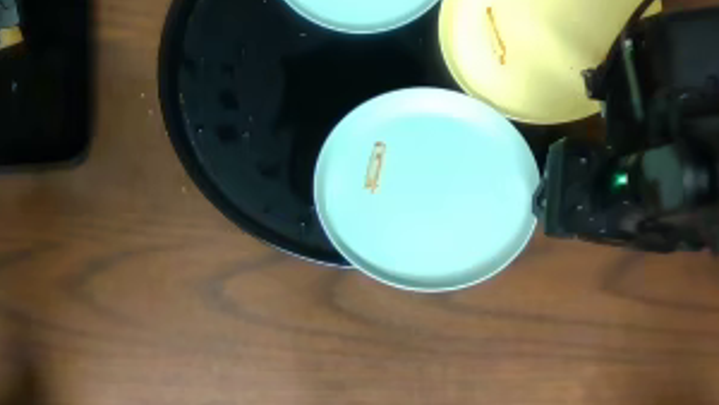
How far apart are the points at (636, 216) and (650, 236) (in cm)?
5.0
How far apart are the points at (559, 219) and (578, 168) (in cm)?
3.8
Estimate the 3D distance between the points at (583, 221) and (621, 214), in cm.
2.9
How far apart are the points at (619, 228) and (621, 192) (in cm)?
3.9
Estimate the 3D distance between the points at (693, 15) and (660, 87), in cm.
4.7
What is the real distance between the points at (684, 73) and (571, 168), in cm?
12.7
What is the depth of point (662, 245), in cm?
73.6
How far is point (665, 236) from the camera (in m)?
0.738
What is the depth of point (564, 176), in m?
0.731
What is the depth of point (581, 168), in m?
0.735
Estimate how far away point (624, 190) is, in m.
0.695
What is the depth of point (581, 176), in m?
0.734
